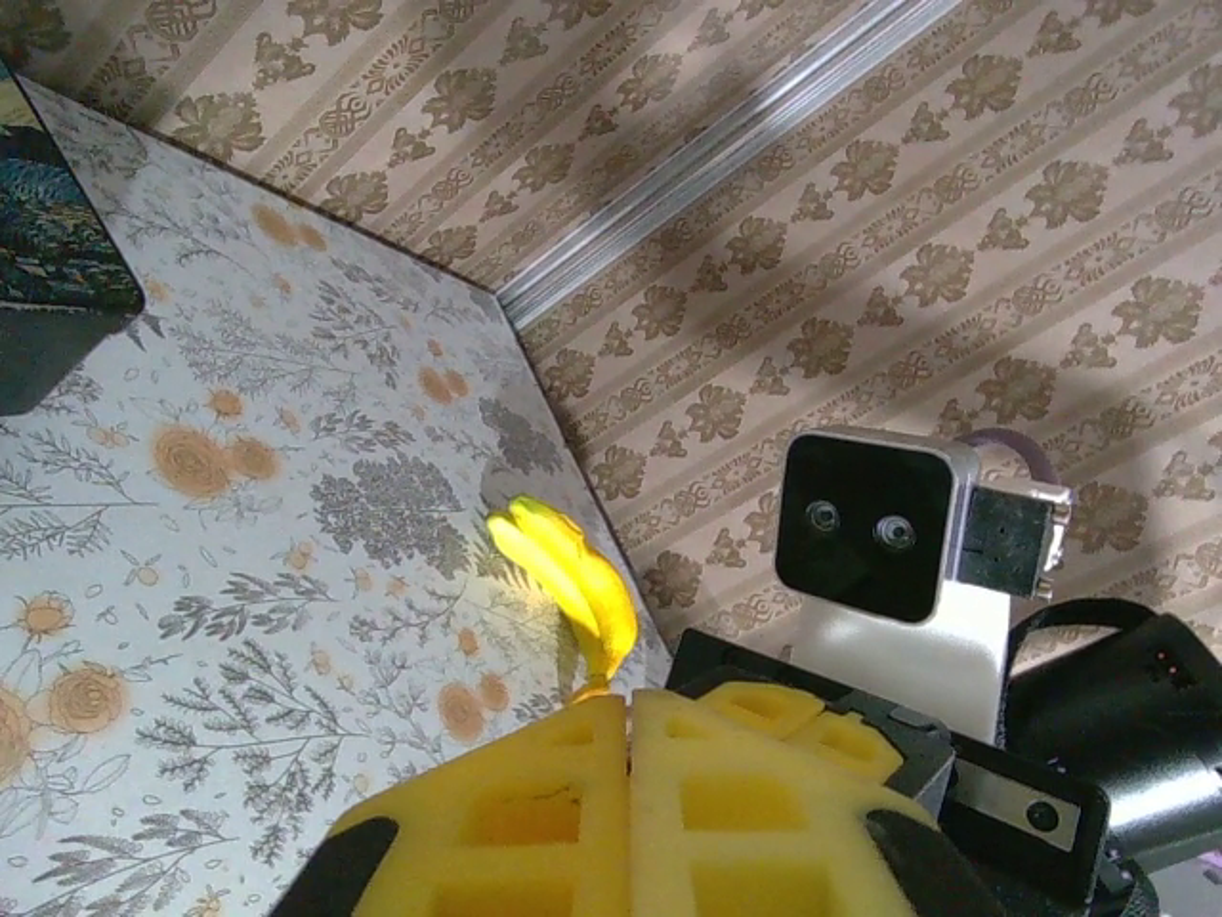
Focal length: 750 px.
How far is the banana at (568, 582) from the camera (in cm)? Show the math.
Actual size ~ 15.8 cm
Edge pixels: (524, 495), (615, 672)
Size in the image = sqrt((615 - 524)**2 + (672 - 495)**2) = 199 px
Depth = focal length * actual size / size in the image = 750 * 15.8 / 199 = 59.5 cm
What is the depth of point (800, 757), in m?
0.074
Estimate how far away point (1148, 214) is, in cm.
67.7
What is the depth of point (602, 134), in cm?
76.8
